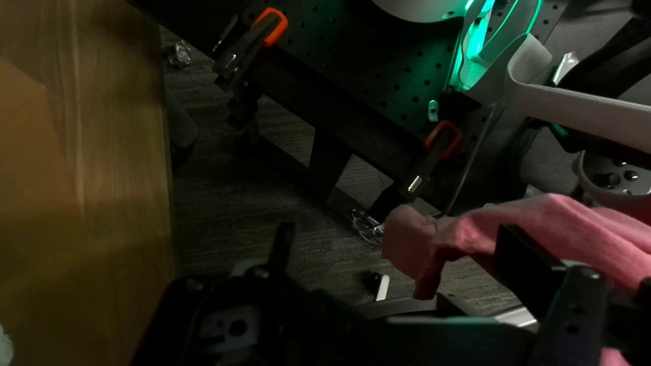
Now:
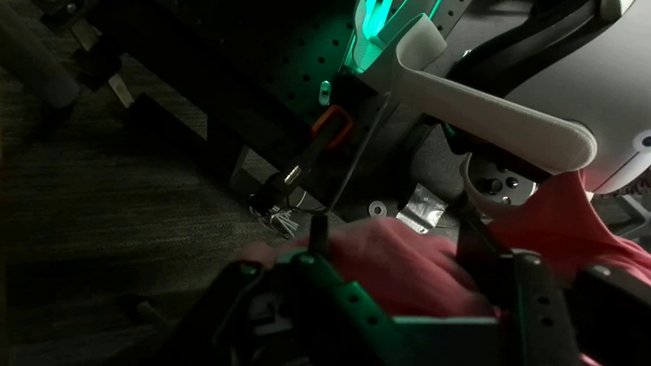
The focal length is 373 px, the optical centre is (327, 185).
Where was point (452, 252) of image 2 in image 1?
moved
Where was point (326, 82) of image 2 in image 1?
[433, 101]
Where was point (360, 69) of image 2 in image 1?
[466, 86]
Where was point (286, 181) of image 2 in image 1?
[409, 189]
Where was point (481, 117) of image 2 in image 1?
[597, 117]
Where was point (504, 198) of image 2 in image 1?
[624, 190]
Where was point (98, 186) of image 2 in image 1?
[216, 211]
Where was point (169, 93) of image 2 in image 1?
[268, 125]
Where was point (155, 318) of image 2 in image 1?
hidden
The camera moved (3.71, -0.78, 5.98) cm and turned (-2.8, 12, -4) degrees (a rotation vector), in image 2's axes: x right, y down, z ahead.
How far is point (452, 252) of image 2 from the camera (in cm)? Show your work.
In image 1: it moved, so can't triangulate
Depth by eye ≈ 17.0 cm
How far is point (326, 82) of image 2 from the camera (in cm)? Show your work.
In image 1: (433, 101)
Lens distortion: small
Corrected for the turn = (433, 101) rotated by (2.8, -12, 4) degrees = (359, 90)
Disparity in x = 359 - 326 = 33 px
Pixels from centre = 359 - 327 = 32 px
Depth = (focal length × move right - pixels from centre × move ahead) / disparity = (373 × 3.71 - 32 × 5.98) / 33 = (1383.83 - 191.36) / 33 = 1192.47 / 33 = 36.1 cm
